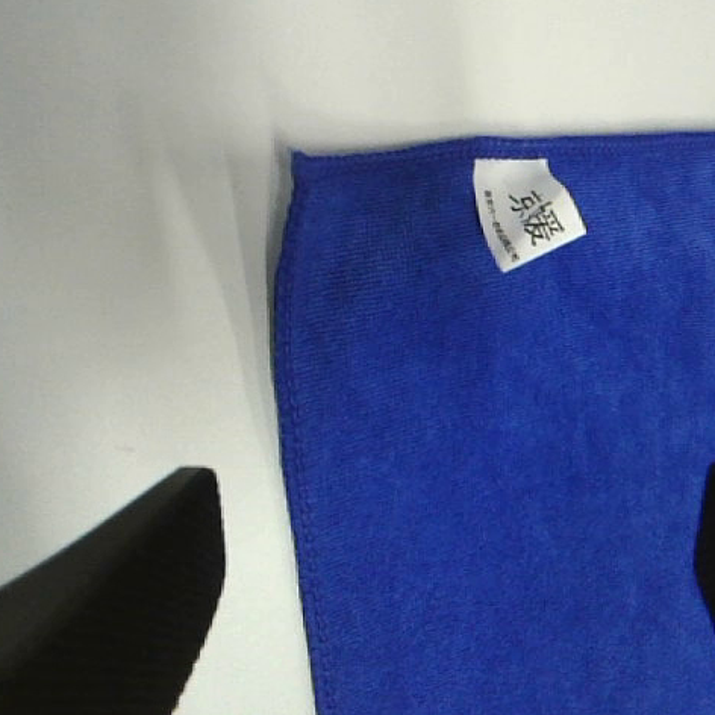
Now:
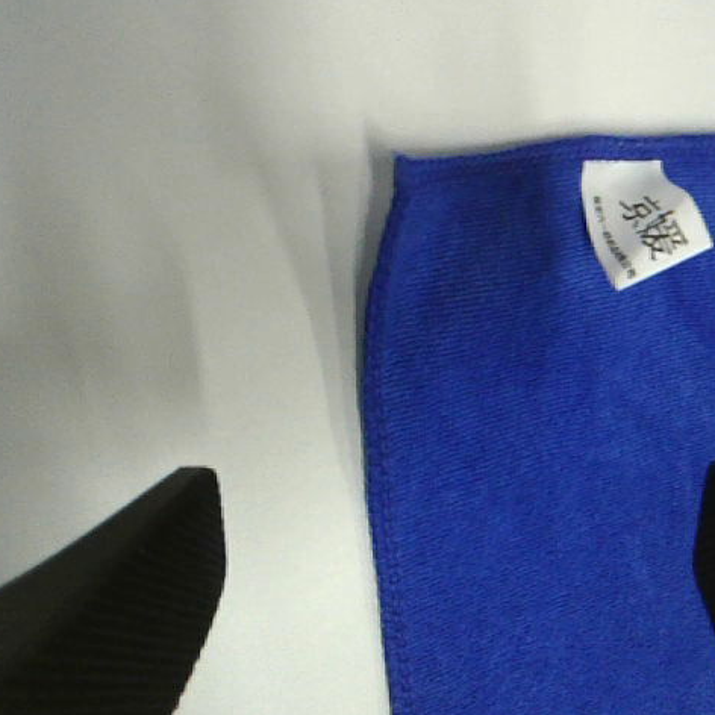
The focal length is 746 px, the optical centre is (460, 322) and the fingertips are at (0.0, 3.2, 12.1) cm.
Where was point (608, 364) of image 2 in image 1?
[505, 342]
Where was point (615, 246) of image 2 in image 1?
[503, 234]
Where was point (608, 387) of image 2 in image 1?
[505, 362]
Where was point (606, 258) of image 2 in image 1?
[495, 244]
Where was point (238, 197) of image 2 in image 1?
[152, 188]
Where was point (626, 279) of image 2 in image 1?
[510, 262]
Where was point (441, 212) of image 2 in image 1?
[343, 204]
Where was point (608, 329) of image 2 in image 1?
[503, 310]
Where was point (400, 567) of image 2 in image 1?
[315, 526]
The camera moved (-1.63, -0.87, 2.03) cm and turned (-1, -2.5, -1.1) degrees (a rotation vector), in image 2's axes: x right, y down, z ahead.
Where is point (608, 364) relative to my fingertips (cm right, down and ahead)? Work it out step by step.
Match in image 1: (505, 342)
Lens distortion: small
Corrected for the turn = (505, 342) rotated by (1, 2.5, 1.1) degrees = (537, 330)
Disparity in x = 537 − 608 = -71 px
Pixels from centre = 537 − 460 = 77 px
Depth = (focal length × move right − pixels from centre × move ahead) / disparity = (746 × (-1.63) − 77 × 2.03) / (-71) = (-1215.98 − 156.31) / (-71) = -1372.29 / (-71) = 19.3 cm
Right of the camera = (x − centre x) × depth / focal length = (608 − 460) × 19.3 / 746 = 3.8 cm
Down from the camera = (y − centre y) × depth / focal length = (364 − 322) × 19.3 / 746 = 1.1 cm
From the fingertips = (right, down, depth) − fingertips = (3.8, 1.1, 19.3) − (0.0, 3.2, 12.1) = (3.8, -2.1, 7.2) cm
Between the fingers? no
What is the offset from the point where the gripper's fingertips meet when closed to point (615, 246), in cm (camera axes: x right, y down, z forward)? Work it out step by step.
Match in image 1: (503, 234)
Lens distortion: small
Corrected for the turn = (503, 234) rotated by (1, 2.5, 1.1) degrees = (538, 222)
Disparity in x = 538 − 615 = -77 px
Pixels from centre = 538 − 460 = 78 px
Depth = (focal length × move right − pixels from centre × move ahead) / disparity = (746 × (-1.63) − 78 × 2.03) / (-77) = (-1215.98 − 158.34) / (-77) = -1374.32 / (-77) = 17.8 cm
Right of the camera = (x − centre x) × depth / focal length = (615 − 460) × 17.8 / 746 = 3.7 cm
Down from the camera = (y − centre y) × depth / focal length = (246 − 322) × 17.8 / 746 = -1.8 cm
From the fingertips = (right, down, depth) − fingertips = (3.7, -1.8, 17.8) − (0.0, 3.2, 12.1) = (3.7, -5.0, 5.7) cm
Between the fingers? no
